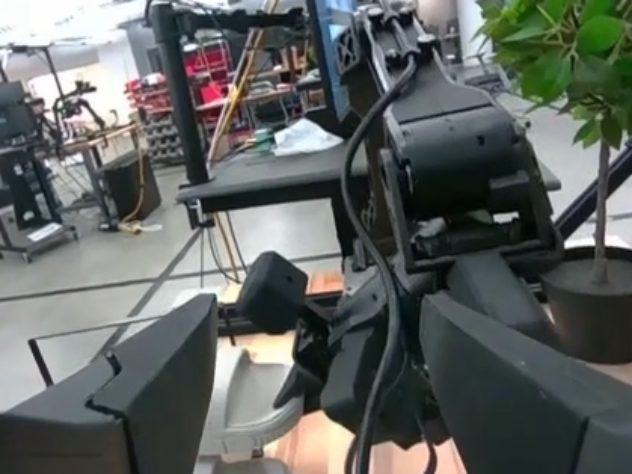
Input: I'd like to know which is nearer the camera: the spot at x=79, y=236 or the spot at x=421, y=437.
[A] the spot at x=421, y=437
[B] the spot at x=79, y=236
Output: A
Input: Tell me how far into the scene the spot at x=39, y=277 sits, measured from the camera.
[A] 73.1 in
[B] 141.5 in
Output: B
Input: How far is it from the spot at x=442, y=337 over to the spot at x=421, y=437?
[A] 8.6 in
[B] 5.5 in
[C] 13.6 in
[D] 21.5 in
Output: A
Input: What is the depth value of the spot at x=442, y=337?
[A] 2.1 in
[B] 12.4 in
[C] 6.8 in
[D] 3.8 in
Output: D
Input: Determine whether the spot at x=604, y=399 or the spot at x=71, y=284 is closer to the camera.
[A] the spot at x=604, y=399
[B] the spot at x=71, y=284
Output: A
